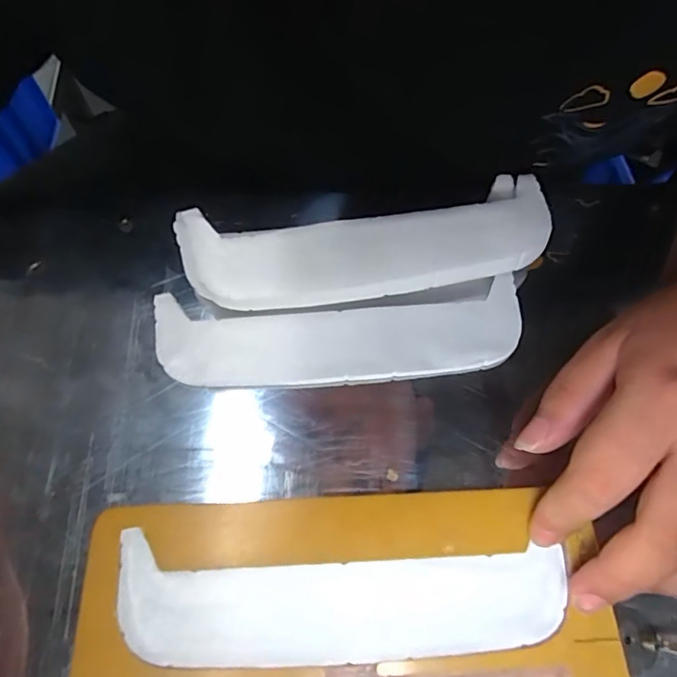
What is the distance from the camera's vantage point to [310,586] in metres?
0.22

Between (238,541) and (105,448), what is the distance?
81 millimetres

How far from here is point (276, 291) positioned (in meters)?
0.27

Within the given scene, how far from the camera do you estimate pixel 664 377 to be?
19.1 centimetres

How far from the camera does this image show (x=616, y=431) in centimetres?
19.3

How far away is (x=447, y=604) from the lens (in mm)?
219

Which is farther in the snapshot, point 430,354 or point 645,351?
point 430,354

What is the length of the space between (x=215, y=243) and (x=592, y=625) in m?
0.25

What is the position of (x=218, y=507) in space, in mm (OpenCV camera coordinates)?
(-57, 80, 241)

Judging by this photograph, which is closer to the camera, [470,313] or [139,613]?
[139,613]

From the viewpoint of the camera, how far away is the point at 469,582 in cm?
22.4

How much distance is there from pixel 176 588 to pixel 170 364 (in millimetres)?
106

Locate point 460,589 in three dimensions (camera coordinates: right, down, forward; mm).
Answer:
(53, 109, 222)

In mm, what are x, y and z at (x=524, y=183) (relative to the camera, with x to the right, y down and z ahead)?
(106, -88, 290)

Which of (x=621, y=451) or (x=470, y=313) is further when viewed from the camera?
(x=470, y=313)

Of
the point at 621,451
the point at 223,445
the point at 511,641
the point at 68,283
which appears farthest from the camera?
the point at 68,283

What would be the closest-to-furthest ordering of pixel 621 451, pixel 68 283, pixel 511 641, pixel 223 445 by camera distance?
pixel 621 451, pixel 511 641, pixel 223 445, pixel 68 283

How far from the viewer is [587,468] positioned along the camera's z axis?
196 millimetres

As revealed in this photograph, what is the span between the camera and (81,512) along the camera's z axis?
0.781 feet

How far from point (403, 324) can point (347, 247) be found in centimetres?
5.2

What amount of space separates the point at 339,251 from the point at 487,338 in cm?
9.1

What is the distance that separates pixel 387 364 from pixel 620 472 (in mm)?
116

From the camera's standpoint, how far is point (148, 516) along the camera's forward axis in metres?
0.23
